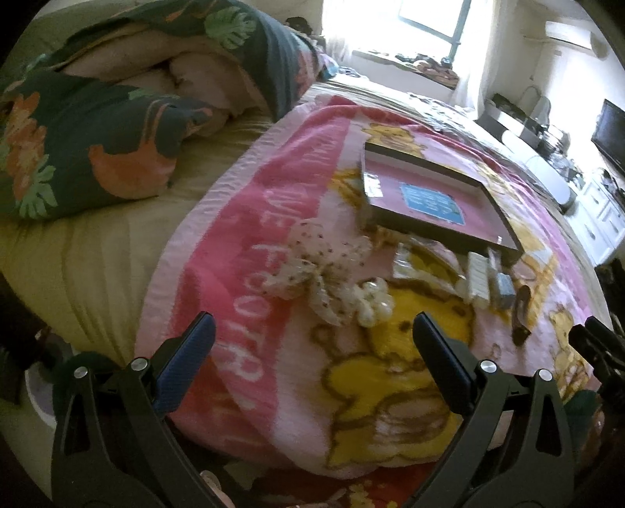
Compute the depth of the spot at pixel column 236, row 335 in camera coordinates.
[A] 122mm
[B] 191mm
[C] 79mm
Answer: [B]
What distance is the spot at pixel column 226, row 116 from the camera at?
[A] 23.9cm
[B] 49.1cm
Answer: [B]
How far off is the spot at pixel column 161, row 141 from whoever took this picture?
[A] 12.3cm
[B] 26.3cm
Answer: [B]
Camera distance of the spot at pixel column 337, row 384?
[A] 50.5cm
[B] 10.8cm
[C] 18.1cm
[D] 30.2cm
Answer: [C]
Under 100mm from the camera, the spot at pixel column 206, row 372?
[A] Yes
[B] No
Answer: [B]
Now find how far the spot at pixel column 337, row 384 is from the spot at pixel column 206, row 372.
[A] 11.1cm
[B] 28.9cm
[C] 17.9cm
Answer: [A]
